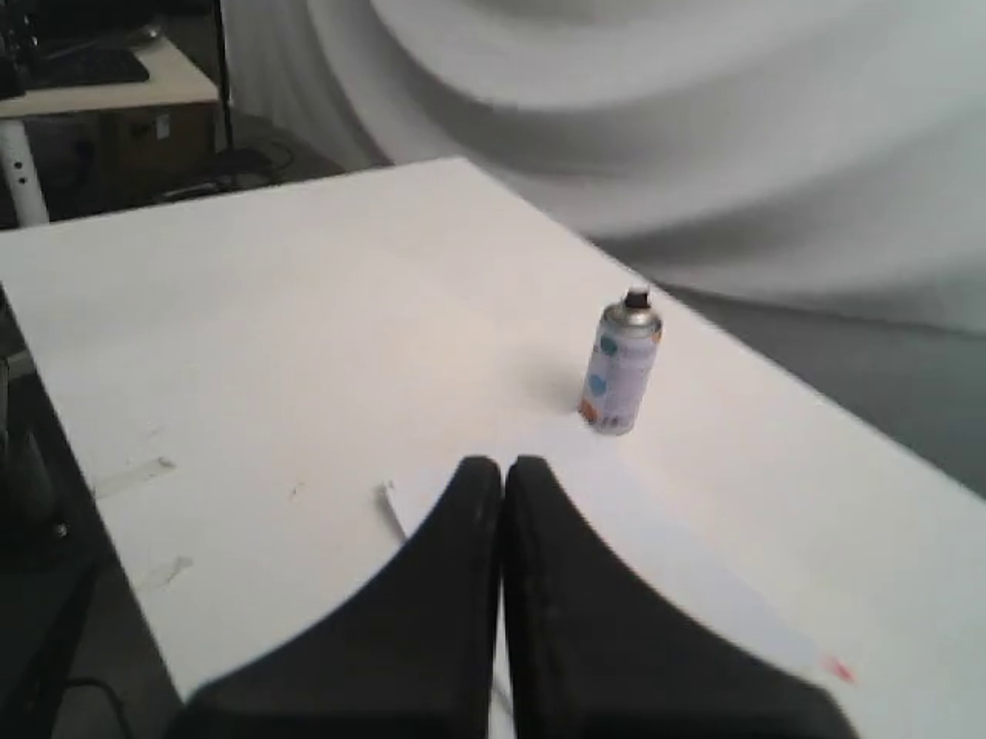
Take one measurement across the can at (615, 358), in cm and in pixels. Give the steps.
True span ≈ 5.7 cm
Edge pixels: (592, 352), (651, 368)
Span in the image = sqrt((651 - 592)^2 + (368 - 352)^2) = 61 px
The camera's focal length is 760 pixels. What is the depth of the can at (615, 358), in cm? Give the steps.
Depth = focal length * true span / span in the image = 760 * 5.7 / 61 = 71.0 cm
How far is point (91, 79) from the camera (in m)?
1.51
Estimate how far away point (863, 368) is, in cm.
111.3
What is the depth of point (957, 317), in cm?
97.4
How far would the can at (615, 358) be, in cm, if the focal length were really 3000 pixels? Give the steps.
Depth = focal length * true span / span in the image = 3000 * 5.7 / 61 = 280.3 cm
